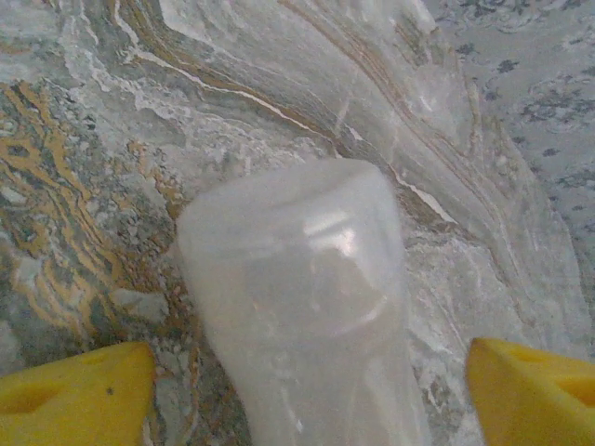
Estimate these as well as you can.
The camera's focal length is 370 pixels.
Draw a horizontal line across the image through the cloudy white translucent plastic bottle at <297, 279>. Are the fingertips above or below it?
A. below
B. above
A
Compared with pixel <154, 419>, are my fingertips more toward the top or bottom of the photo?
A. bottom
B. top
B
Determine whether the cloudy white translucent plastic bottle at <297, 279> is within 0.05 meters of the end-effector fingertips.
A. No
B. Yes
B
